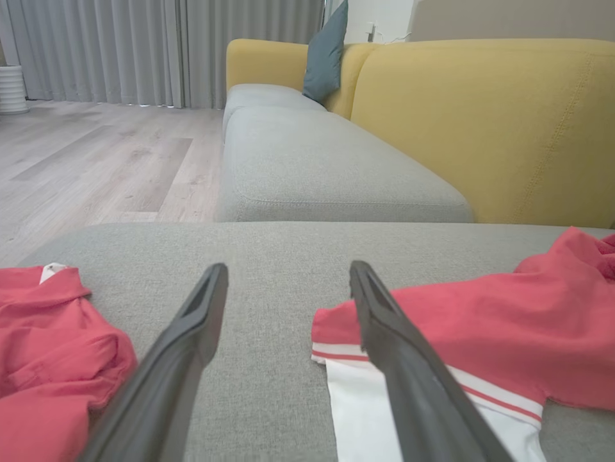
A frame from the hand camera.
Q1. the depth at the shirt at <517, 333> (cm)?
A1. 23 centimeters

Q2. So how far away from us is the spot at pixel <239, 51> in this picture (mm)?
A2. 2553 millimeters

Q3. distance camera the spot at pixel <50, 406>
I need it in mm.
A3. 146 millimeters

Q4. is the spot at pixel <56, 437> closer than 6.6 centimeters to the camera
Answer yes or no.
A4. no

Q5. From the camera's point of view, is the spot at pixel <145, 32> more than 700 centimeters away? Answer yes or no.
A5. no

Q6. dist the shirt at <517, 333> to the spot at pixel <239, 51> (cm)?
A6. 287 centimeters

